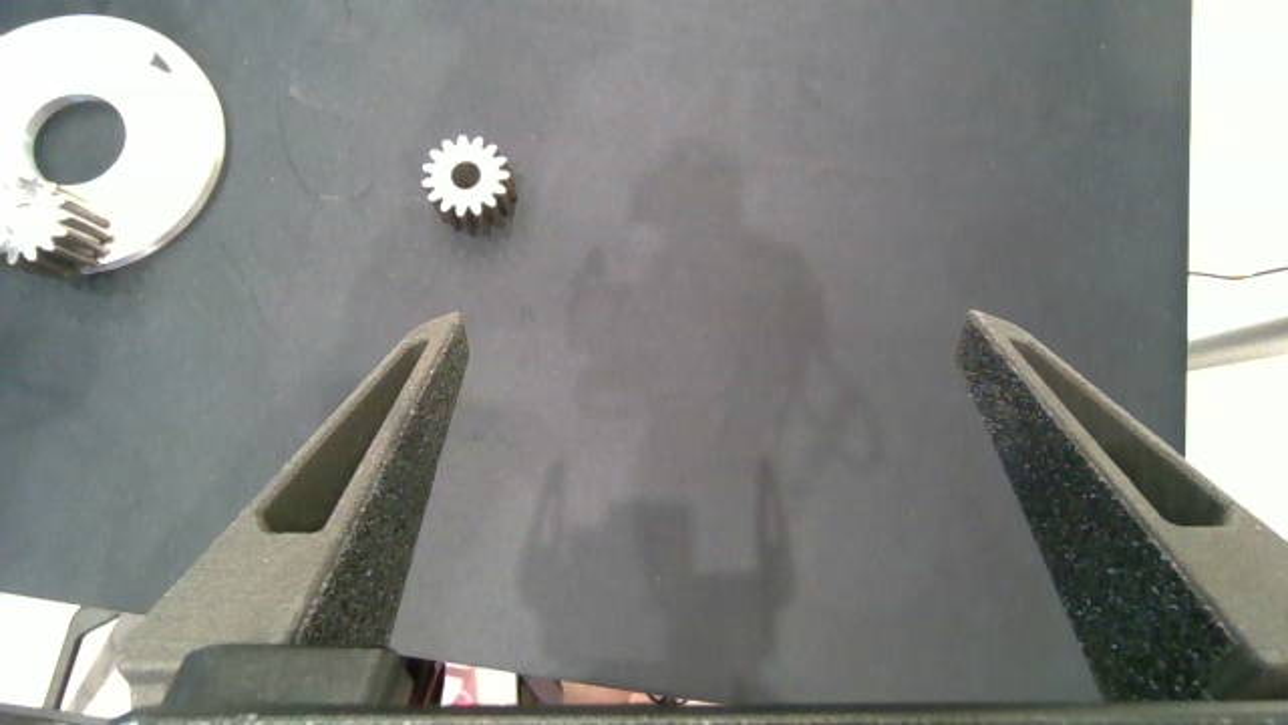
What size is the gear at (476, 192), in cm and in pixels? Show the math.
True size ≈ 4.6 cm
Edge pixels: (442, 145), (498, 223)
Size in pixels = √((498 - 442)² + (223 - 145)²) = 96 px
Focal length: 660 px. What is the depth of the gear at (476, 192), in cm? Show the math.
Distance = focal length · true size / size in pixels = 660 · 4.6 / 96 = 31.6 cm
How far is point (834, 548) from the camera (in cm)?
32.4
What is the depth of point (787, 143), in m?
0.359
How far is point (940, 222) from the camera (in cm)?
35.6
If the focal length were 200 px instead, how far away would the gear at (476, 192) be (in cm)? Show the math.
Distance = focal length · true size / size in pixels = 200 · 4.6 / 96 = 9.6 cm
